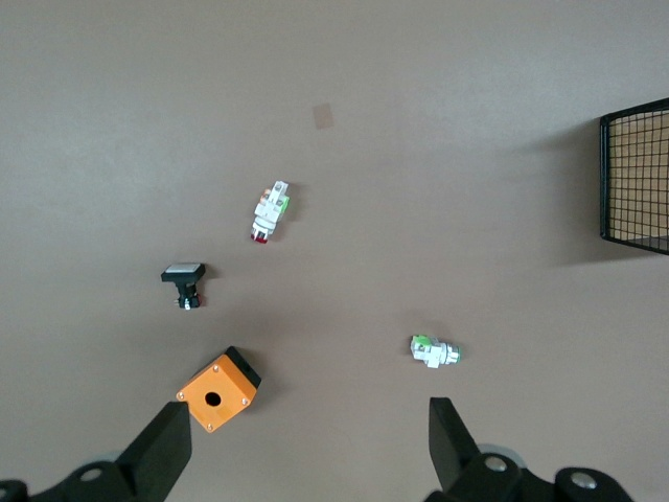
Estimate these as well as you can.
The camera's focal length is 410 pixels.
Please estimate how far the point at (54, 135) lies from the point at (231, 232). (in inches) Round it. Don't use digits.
eleven inches
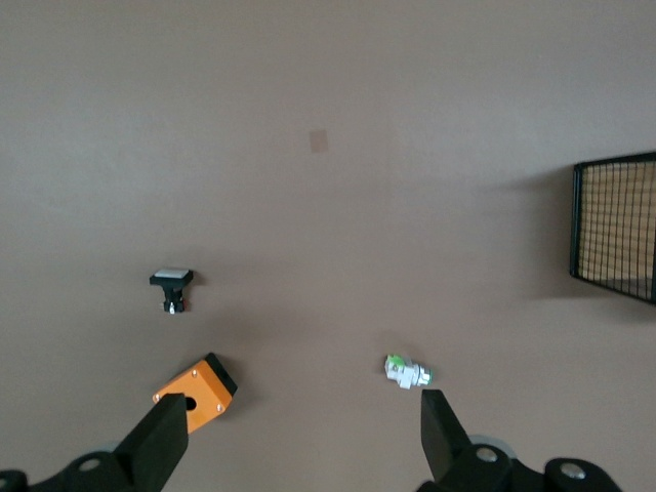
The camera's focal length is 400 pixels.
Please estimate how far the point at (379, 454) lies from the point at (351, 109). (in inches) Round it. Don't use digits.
twenty inches
